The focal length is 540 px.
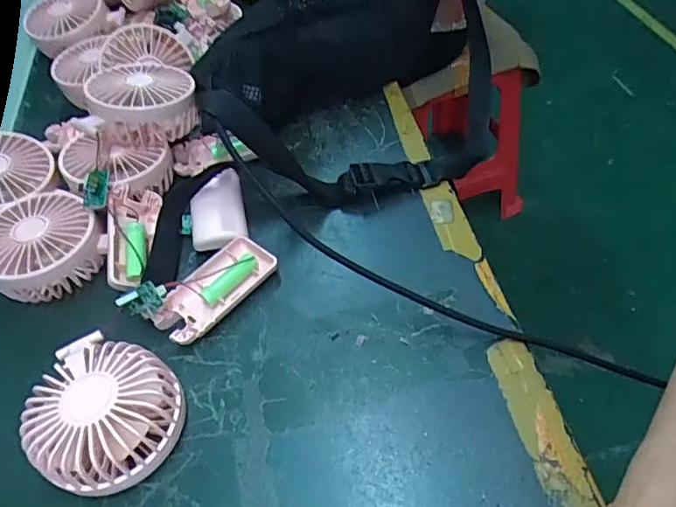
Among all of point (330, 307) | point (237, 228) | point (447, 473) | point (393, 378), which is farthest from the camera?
point (237, 228)

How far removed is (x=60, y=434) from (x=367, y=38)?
1.461 feet

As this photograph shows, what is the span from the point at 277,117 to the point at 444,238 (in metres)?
0.210

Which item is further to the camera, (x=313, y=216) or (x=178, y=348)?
(x=313, y=216)

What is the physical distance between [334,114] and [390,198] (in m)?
0.139

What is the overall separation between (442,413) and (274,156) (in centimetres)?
23.8

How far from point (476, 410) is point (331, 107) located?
34.9cm

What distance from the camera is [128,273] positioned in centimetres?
41.5

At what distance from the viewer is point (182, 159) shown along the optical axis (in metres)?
0.520

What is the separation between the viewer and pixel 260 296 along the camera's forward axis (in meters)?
0.420

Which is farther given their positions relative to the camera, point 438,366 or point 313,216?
point 313,216

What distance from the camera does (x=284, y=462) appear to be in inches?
13.18

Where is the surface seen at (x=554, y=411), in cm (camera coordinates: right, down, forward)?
(13.7, 10.0, 33.1)

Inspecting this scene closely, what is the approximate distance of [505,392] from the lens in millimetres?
345

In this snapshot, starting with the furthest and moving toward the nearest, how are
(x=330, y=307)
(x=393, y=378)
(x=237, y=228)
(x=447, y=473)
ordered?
(x=237, y=228)
(x=330, y=307)
(x=393, y=378)
(x=447, y=473)

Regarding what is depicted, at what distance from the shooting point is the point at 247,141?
1.401ft

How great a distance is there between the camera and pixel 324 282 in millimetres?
421

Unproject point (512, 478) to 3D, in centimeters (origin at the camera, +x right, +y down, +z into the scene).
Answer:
(10.4, 13.3, 31.1)

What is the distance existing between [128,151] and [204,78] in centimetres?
9.0

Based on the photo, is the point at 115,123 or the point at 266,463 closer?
the point at 266,463

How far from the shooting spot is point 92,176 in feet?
1.397

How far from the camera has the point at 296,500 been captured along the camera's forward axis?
320 millimetres

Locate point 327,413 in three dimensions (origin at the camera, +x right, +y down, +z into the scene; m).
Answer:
(-0.006, 0.104, 0.352)
